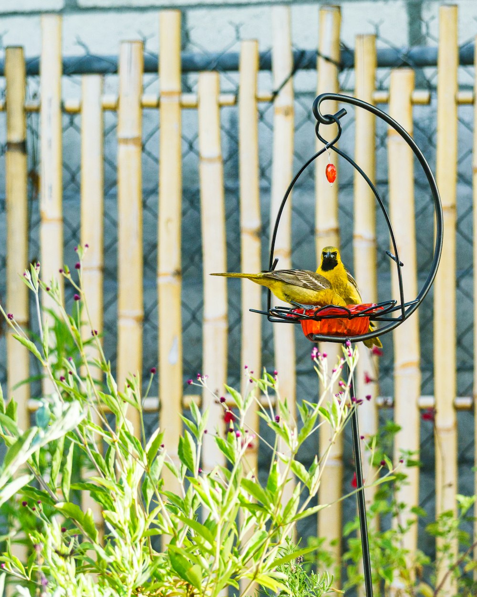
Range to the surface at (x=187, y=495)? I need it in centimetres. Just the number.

100.1

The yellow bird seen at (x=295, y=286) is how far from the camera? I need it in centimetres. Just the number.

122.4

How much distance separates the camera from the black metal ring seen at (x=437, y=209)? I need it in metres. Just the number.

1.096

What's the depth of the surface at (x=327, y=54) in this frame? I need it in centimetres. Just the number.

189.4

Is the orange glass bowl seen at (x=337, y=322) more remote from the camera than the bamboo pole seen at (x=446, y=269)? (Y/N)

N

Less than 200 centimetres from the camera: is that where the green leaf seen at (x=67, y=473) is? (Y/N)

Y

